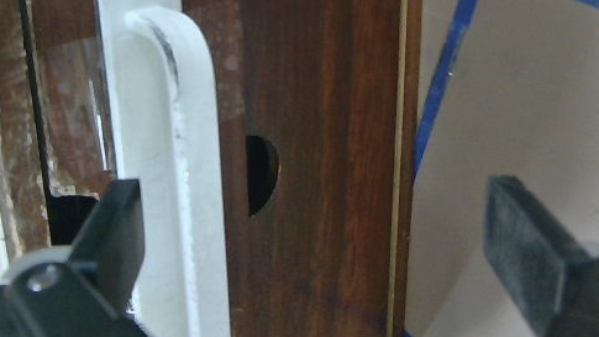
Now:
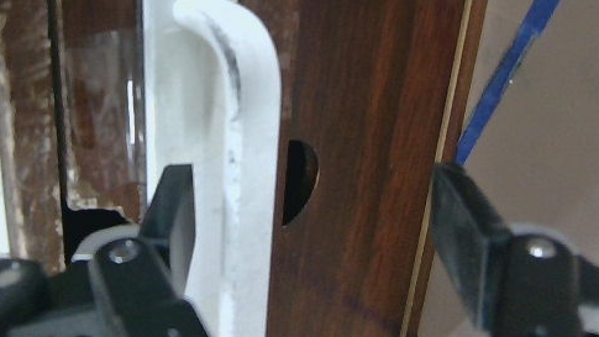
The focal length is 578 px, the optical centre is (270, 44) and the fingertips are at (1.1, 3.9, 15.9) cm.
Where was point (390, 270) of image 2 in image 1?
[366, 261]
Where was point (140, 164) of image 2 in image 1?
[110, 155]
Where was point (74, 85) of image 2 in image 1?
[48, 87]
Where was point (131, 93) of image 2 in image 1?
[97, 92]
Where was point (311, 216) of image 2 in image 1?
[279, 207]
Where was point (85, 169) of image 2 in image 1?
[63, 160]
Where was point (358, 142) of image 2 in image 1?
[315, 137]
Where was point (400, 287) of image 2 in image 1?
[379, 277]
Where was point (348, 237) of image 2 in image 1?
[318, 228]
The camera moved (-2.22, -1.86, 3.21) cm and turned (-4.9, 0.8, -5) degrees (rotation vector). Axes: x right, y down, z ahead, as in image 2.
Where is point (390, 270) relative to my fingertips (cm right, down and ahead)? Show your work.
In image 1: (366, 261)
Lens distortion: small
With the camera's turn undone = (366, 261) rotated by (4.9, -0.8, 5) degrees = (339, 213)
Shift in y = 213 - 270 = -57 px
Pixels from centre = 213 - 44 = 169 px
Depth = (focal length · move down - pixels from centre · move ahead) / shift = (578 · (-1.86) - 169 · 3.21) / (-57) = (-1075.08 - 542.49) / (-57) = -1617.57 / (-57) = 28.4 cm
Right of the camera = (x - centre x) · depth / focal length = (390 - 270) · 28.4 / 578 = 5.9 cm
Down from the camera = (y - centre y) · depth / focal length = (270 - 44) · 28.4 / 578 = 11.1 cm
From the fingertips = (right, down, depth) - fingertips = (5.9, 11.1, 28.4) - (1.1, 3.9, 15.9) = (4.8, 7.2, 12.5) cm
Is that point where the fingertips would close? no
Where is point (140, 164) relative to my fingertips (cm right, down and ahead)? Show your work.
In image 1: (110, 155)
Lens distortion: small
With the camera's turn undone = (110, 155) rotated by (4.9, -0.8, 5) degrees = (96, 90)
Shift in y = 90 - 164 = -74 px
Pixels from centre = 90 - 44 = 46 px
Depth = (focal length · move down - pixels from centre · move ahead) / shift = (578 · (-1.86) - 46 · 3.21) / (-74) = (-1075.08 - 147.66) / (-74) = -1222.74 / (-74) = 16.5 cm
Right of the camera = (x - centre x) · depth / focal length = (140 - 270) · 16.5 / 578 = -3.7 cm
Down from the camera = (y - centre y) · depth / focal length = (164 - 44) · 16.5 / 578 = 3.4 cm
From the fingertips = (right, down, depth) - fingertips = (-3.7, 3.4, 16.5) - (1.1, 3.9, 15.9) = (-4.8, -0.5, 0.6) cm
Is that point where the fingertips would close? maybe
